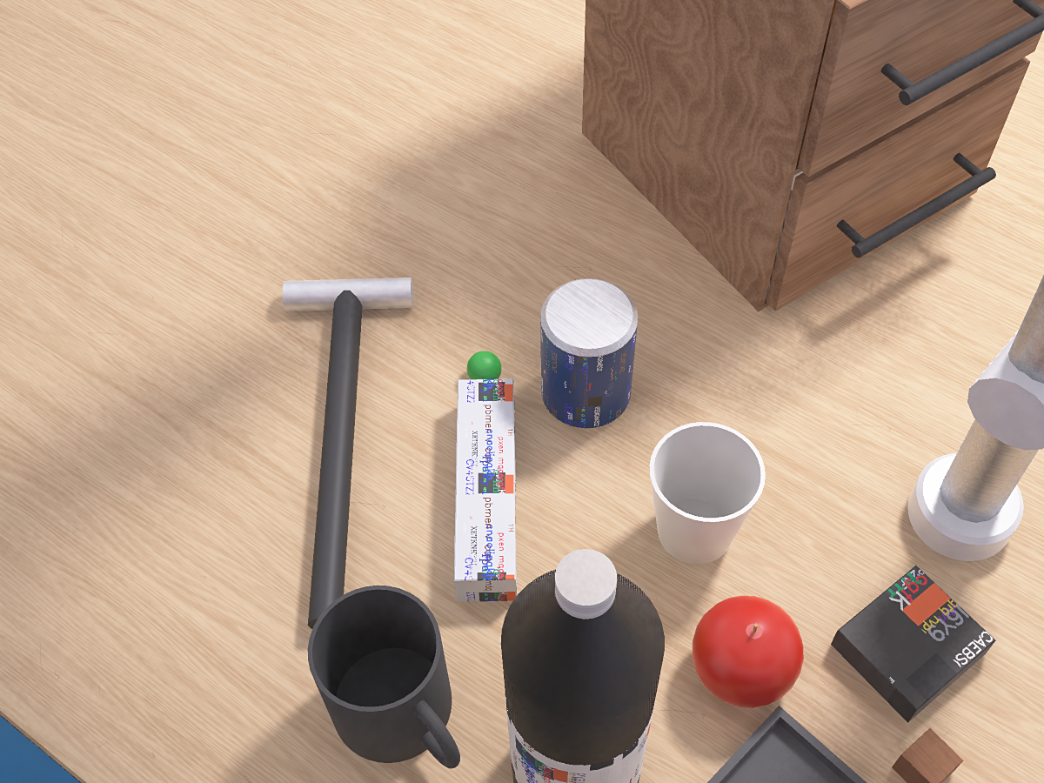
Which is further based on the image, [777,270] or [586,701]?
[777,270]

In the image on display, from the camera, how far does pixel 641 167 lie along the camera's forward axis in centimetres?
113.3

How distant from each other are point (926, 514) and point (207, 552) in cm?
54.7

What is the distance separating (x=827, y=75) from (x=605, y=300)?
0.229 m

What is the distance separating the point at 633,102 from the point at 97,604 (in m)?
0.605

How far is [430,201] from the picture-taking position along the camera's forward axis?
115.8 cm

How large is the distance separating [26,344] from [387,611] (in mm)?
444

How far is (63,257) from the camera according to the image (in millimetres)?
1129

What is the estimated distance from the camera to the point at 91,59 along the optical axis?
4.182 ft

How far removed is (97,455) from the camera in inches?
39.85

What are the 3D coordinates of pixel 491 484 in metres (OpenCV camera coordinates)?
(-0.023, 0.070, 0.946)

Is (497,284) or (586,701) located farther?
(497,284)

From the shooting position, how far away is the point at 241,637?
923mm

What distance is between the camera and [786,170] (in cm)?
93.9

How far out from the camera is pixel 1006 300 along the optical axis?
1.081 meters

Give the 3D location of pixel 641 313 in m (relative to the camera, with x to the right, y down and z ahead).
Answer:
(0.104, -0.067, 1.081)

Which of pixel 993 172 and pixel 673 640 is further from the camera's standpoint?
pixel 993 172
